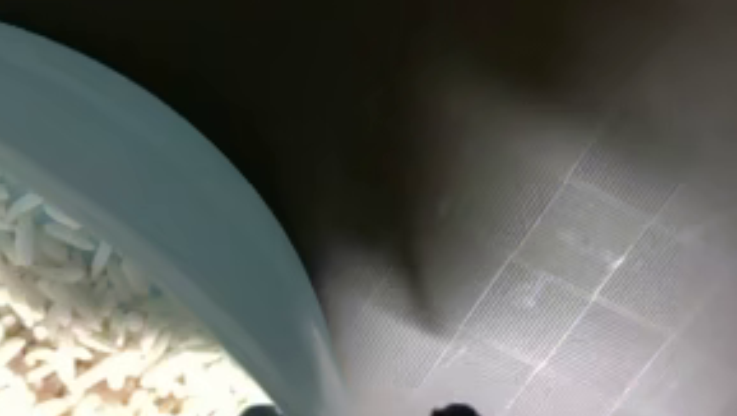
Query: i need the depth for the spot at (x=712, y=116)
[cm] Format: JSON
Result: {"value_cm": 9.7}
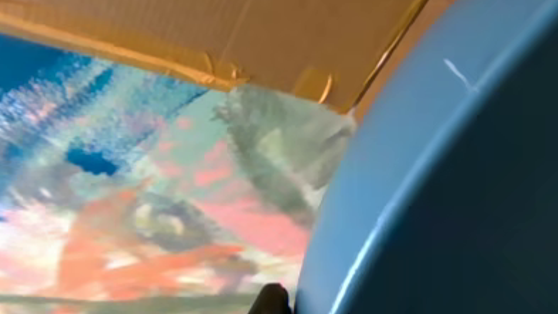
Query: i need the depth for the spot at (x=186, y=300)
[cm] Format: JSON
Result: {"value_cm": 82.1}
